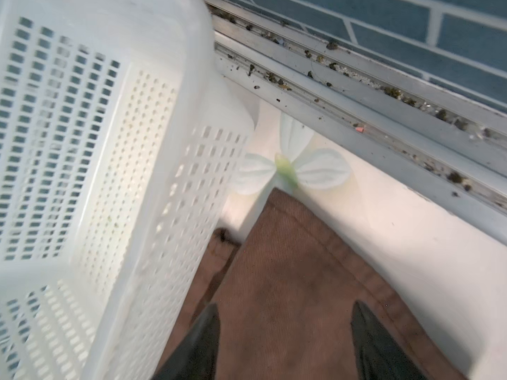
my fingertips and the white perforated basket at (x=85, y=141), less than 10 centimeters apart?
No

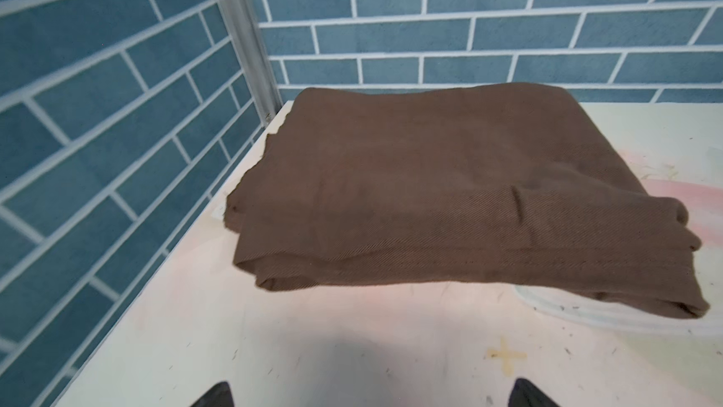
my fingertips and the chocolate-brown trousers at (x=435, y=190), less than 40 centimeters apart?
Yes

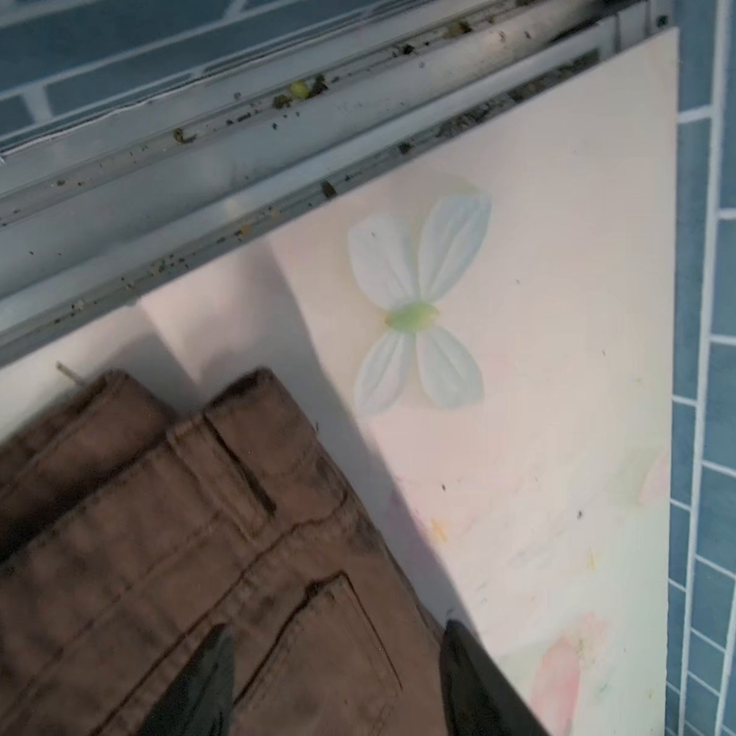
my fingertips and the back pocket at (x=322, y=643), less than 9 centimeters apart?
No

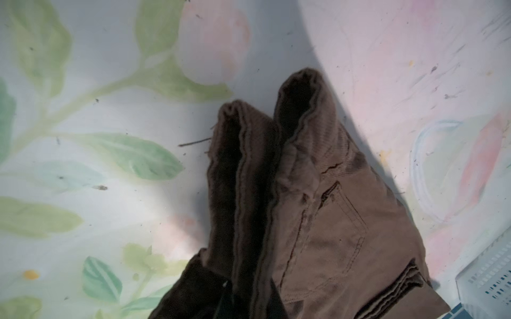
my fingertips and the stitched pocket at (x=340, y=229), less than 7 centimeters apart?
No

